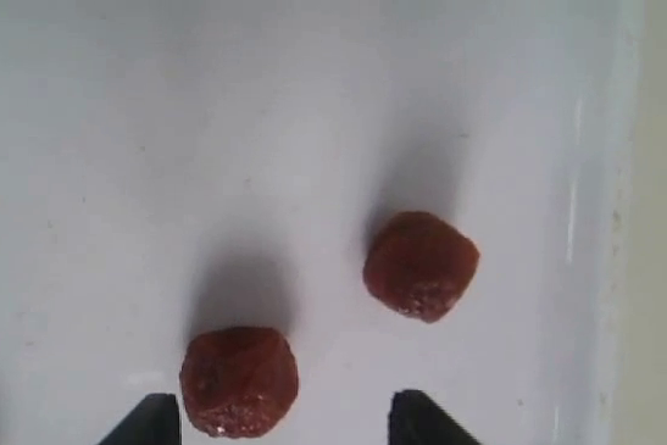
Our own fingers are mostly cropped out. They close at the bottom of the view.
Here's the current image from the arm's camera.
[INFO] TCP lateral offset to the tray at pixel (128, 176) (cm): 3.8 left
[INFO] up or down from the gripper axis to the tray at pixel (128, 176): up
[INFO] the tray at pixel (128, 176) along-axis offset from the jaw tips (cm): 4.6
